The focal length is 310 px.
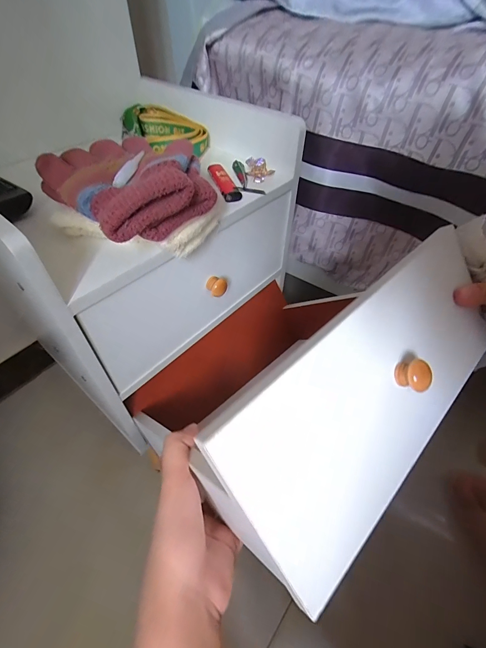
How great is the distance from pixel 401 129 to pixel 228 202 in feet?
0.748

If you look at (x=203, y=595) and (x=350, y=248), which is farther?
(x=350, y=248)

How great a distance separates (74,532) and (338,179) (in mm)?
686

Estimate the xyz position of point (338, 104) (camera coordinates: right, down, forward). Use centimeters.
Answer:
(11.9, -27.3, 39.1)

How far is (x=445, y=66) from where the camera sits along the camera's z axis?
336 millimetres

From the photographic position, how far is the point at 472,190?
0.365 metres

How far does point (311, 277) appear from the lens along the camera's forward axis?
0.629 metres

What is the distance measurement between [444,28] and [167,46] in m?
0.438

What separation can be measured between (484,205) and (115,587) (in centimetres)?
73.2

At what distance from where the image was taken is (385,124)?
0.377 m

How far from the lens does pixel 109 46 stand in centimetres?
41.8

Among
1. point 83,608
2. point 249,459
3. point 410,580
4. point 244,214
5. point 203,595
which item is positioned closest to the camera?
point 249,459

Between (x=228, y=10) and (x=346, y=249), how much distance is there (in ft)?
1.279

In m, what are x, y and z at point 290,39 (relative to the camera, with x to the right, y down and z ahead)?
(0.060, -0.361, 0.399)

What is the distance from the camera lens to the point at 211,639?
0.589ft

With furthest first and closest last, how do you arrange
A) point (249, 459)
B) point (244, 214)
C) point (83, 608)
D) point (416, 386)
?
point (83, 608) > point (244, 214) > point (416, 386) > point (249, 459)

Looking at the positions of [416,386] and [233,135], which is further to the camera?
[233,135]

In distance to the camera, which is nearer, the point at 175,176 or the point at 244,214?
the point at 175,176

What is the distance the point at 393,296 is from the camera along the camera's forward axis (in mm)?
237

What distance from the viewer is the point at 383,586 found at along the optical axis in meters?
0.520

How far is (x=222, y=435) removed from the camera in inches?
6.06

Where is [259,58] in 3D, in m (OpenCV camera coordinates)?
(0.023, -0.358, 0.423)

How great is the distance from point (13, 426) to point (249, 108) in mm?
625
